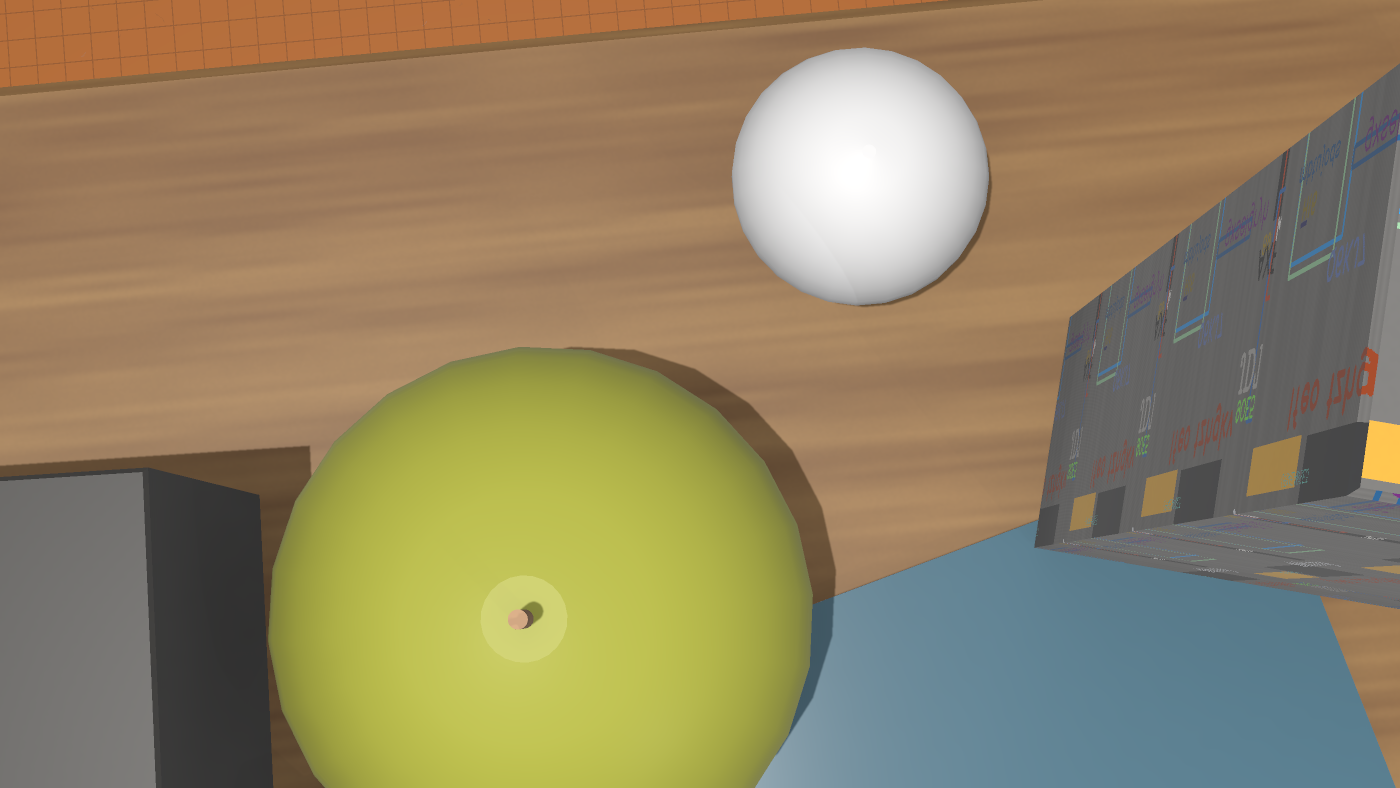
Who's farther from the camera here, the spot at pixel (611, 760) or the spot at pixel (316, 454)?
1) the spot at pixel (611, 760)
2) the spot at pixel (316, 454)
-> 2)
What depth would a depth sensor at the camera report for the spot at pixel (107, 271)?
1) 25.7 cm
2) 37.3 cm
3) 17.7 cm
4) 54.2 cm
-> 2)
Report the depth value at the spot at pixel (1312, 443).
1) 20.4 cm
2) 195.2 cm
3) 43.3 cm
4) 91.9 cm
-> 1)
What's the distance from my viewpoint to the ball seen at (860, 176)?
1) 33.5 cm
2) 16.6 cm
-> 1)
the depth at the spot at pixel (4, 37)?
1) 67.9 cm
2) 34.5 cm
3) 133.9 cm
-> 3)
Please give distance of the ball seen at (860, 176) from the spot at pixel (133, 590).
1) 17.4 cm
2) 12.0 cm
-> 2)
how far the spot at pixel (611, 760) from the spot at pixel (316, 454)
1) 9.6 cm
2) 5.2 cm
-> 1)
